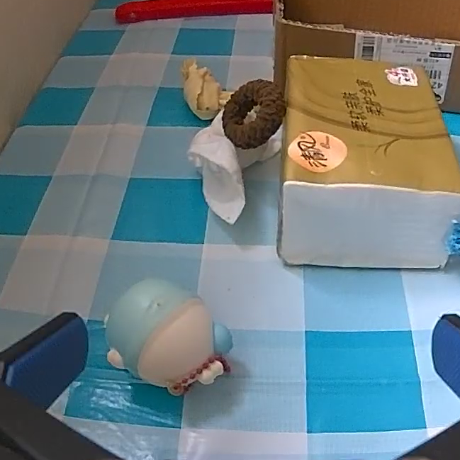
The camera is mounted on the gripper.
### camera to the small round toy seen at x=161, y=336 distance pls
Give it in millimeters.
210 mm

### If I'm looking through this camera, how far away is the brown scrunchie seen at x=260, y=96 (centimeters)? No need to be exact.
31 cm

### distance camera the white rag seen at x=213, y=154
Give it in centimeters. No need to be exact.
30 cm

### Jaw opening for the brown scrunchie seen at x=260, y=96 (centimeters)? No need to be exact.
4 cm

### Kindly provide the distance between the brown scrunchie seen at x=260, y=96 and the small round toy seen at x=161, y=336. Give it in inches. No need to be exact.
6 in

